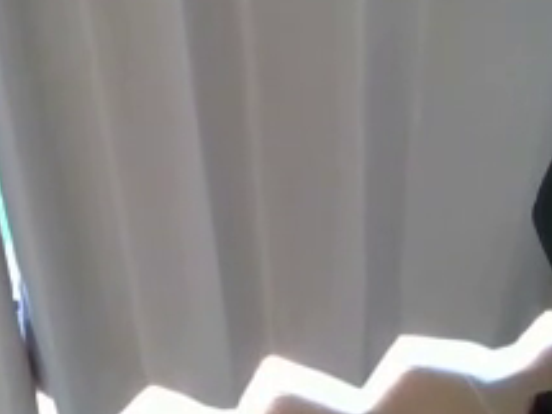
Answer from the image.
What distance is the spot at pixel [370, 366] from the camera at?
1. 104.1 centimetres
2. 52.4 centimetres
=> 1
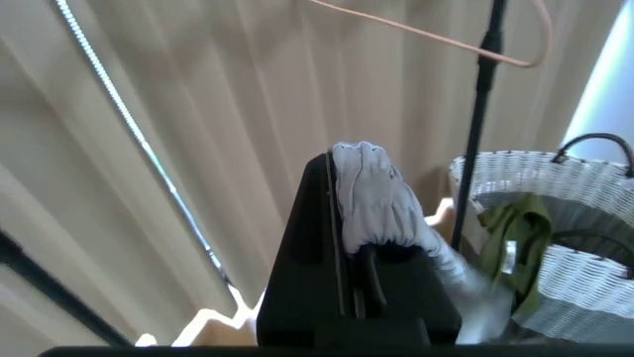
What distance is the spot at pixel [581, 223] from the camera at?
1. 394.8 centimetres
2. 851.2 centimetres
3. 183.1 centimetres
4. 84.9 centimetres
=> 4
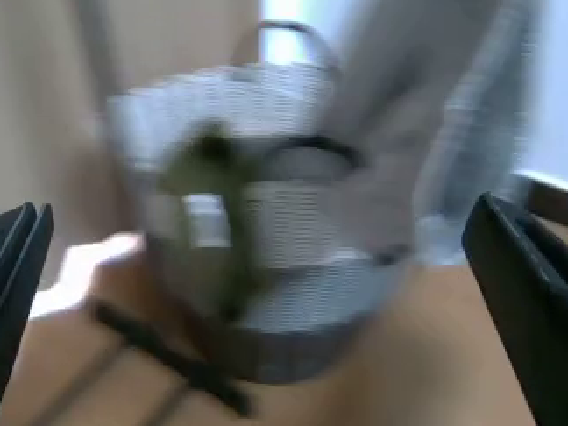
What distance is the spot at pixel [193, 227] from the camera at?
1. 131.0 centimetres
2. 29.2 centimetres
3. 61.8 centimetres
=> 3
